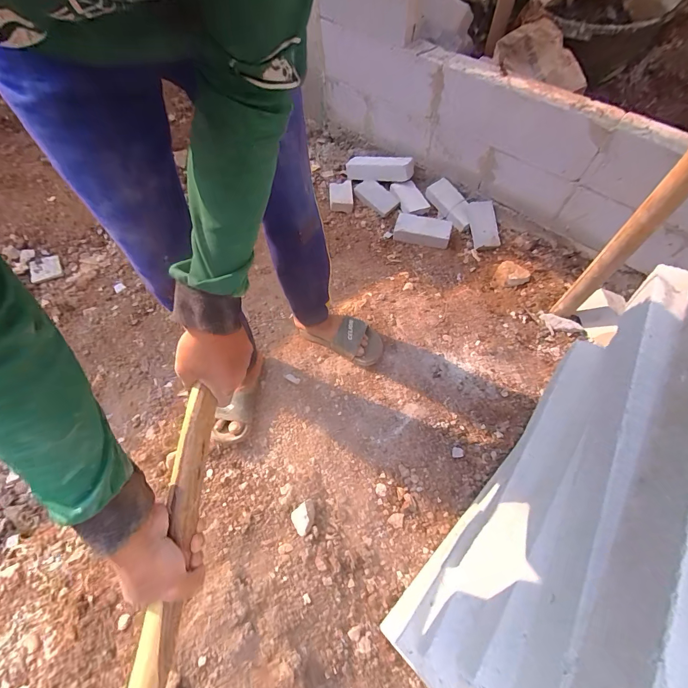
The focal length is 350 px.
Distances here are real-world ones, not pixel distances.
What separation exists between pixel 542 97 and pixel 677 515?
1361 millimetres

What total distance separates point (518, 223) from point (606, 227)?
324 millimetres

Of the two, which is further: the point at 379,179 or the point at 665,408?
the point at 379,179

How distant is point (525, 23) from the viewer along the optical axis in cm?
138.3

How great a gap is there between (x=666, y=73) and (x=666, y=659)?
6.729ft

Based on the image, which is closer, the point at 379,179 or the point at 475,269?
the point at 475,269

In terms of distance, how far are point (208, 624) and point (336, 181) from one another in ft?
5.627

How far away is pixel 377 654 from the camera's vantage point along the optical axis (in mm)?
656

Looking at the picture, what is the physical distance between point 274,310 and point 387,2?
1214 mm

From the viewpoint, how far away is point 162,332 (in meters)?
1.200

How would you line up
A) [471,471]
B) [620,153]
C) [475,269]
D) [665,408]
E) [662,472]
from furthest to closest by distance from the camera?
[475,269] > [620,153] > [471,471] > [665,408] > [662,472]

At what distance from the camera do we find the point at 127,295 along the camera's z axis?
1342 millimetres

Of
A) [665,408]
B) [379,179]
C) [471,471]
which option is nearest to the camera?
[665,408]

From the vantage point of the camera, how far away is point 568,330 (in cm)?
120.1

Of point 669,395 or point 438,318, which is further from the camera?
point 438,318

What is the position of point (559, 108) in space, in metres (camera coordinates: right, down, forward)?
(0.690, -0.752, 1.131)

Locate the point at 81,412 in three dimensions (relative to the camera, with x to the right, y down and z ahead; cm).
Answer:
(-23.1, 6.1, 30.8)

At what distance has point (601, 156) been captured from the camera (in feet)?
3.622

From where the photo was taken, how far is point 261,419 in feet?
3.024

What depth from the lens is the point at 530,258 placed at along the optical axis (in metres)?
1.434

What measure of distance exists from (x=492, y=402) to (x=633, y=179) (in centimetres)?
81.8

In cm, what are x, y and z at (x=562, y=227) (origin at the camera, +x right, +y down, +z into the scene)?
(85.4, -45.5, 138.4)

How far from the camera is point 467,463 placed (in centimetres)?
84.7
